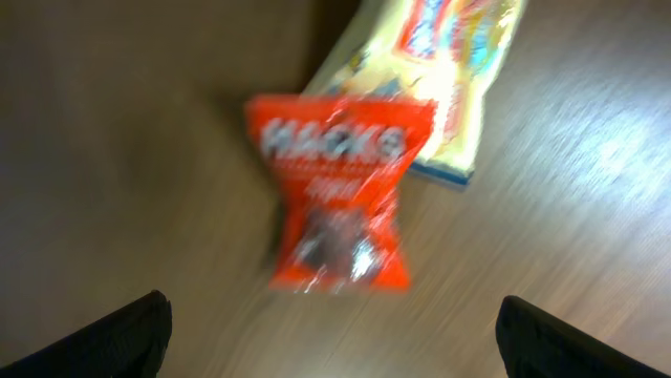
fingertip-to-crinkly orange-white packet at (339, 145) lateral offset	Right: 0.3 cm.
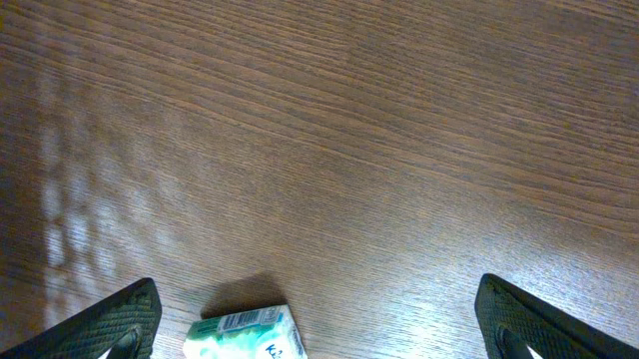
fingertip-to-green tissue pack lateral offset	Left: 4.2 cm.
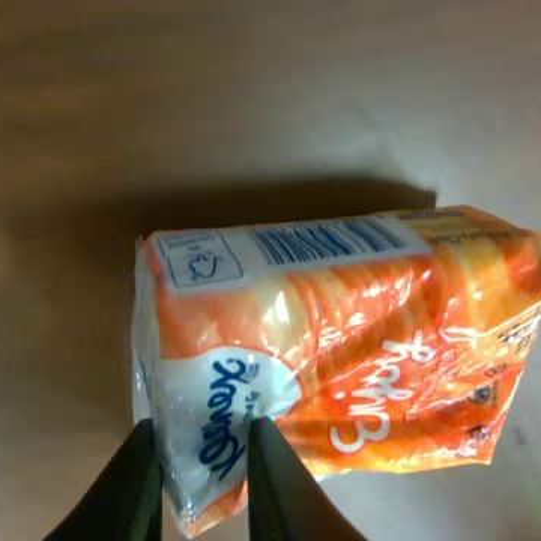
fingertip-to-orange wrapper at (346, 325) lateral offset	Right: 2.3 cm.
